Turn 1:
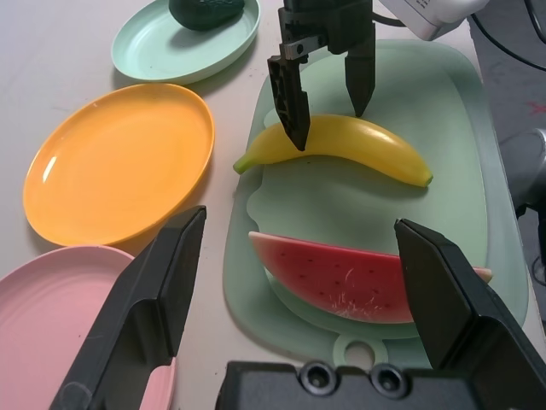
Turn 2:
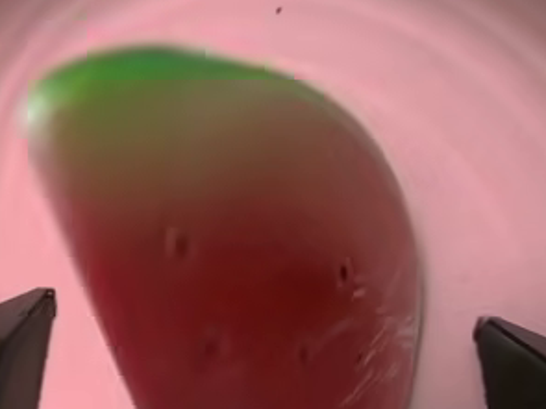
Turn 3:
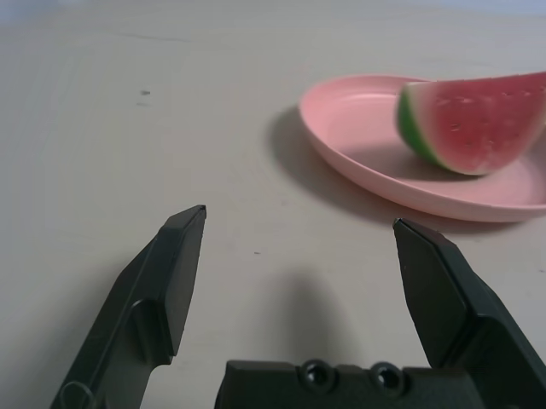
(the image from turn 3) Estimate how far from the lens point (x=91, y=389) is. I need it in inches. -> Around 2.4 in
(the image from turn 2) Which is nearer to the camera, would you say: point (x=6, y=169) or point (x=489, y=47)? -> Point (x=489, y=47)
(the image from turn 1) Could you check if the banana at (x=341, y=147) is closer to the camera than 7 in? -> No
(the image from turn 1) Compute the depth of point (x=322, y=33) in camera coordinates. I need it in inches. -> Around 9.0 in
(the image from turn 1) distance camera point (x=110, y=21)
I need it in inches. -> Around 20.4 in
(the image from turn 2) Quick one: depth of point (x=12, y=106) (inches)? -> Around 6.3 in
